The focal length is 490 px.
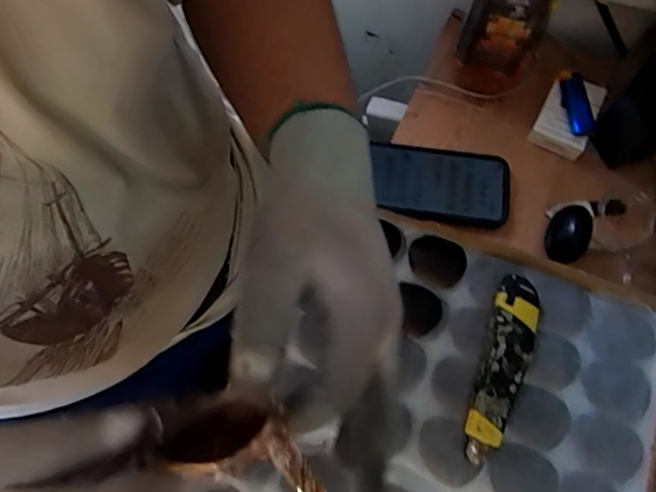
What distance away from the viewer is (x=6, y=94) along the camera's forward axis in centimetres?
20.4

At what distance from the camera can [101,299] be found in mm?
300

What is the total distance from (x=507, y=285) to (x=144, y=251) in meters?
0.308

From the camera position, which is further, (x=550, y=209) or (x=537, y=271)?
(x=550, y=209)

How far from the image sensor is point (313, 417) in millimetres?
215

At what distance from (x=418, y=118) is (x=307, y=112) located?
34.1 cm

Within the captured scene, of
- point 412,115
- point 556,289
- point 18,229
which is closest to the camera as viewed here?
point 18,229

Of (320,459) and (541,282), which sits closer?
(320,459)

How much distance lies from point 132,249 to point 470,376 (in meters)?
0.297

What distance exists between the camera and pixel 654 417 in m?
0.408

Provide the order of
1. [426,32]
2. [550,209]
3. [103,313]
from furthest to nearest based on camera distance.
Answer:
[426,32] → [550,209] → [103,313]

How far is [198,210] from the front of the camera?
1.086ft

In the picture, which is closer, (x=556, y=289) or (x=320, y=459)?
(x=320, y=459)

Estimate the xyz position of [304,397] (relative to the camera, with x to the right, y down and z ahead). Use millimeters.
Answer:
(-10, 67, 215)

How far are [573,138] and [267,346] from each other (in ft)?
1.490

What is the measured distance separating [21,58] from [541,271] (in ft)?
1.400

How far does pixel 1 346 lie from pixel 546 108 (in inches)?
21.54

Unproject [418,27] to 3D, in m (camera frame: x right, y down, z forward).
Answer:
(0.128, -0.307, 0.686)

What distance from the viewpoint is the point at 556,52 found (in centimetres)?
56.8

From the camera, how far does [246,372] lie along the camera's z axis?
212 mm

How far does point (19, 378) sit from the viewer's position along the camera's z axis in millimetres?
293

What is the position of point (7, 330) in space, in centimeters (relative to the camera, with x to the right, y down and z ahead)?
(-18.3, 4.9, 27.9)

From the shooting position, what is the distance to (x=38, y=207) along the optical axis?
261 mm
